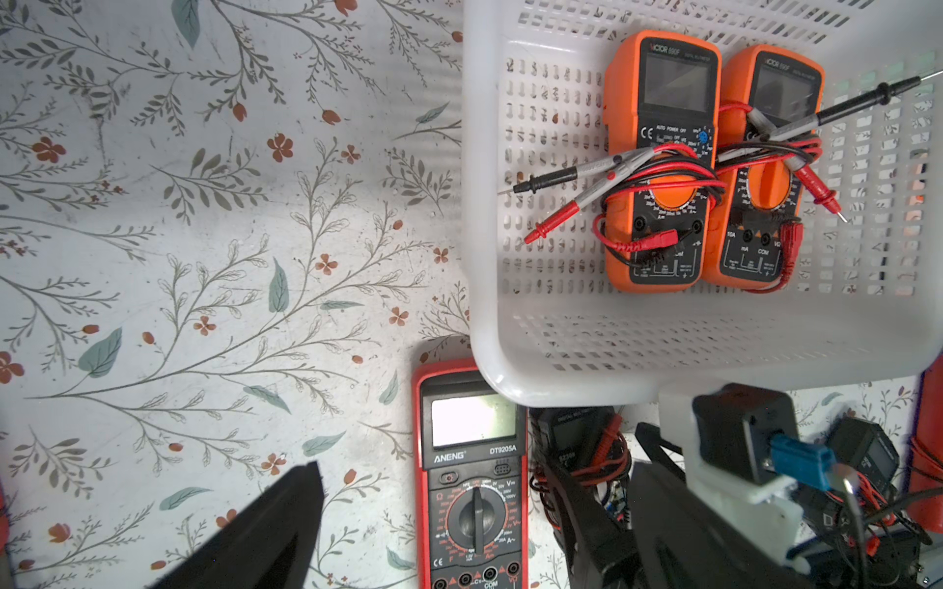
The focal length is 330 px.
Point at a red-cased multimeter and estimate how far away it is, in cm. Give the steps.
Position in the image: (469, 426)
Edges: (416, 475), (527, 473)
Apparent size = sqrt((527 - 416)^2 + (475 - 473)^2) = 111 px
Physical size ≈ 8.4 cm
Distance from the camera = focal length * physical size / apparent size = 330 * 8.4 / 111 = 25.0 cm
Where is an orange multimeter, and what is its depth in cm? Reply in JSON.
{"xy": [771, 78], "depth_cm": 25.9}
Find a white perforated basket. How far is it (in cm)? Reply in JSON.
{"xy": [571, 342], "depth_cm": 22.0}
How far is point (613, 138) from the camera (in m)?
0.252
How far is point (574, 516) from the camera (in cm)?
20.7
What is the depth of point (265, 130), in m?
0.224
